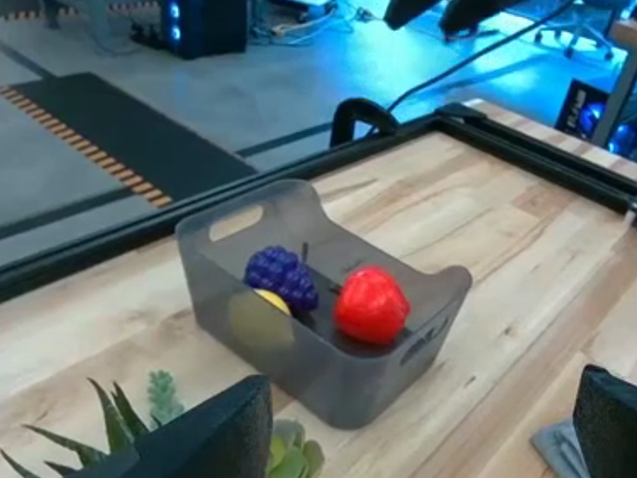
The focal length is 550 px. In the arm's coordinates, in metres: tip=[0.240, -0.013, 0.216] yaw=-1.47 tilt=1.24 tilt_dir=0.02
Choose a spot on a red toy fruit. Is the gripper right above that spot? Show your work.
Red toy fruit: at (373, 304)
Spot straight below the gripper: below the image
Offset right in the image: about 0.031 m
Offset up in the image: about 0.250 m
Image right, in the arm's axes = (cos(yaw), sin(yaw)) = (cos(-1.47), sin(-1.47)) = (0.101, -0.995)
Image up, in the arm's axes = (-sin(yaw), cos(yaw)) = (0.995, 0.101)
Move = offset right * image right + offset up * image up = 0.031 * (0.101, -0.995) + 0.250 * (0.995, 0.101) = (0.252, -0.006) m
Target = tip + move = (0.240, -0.013) + (0.252, -0.006) = (0.492, -0.019) m
Distance to move = sqrt(0.252^2 + (-0.006)^2) = 0.252 m
Lined up (within 0.02 m)? 0.252 >= 0.02, so no
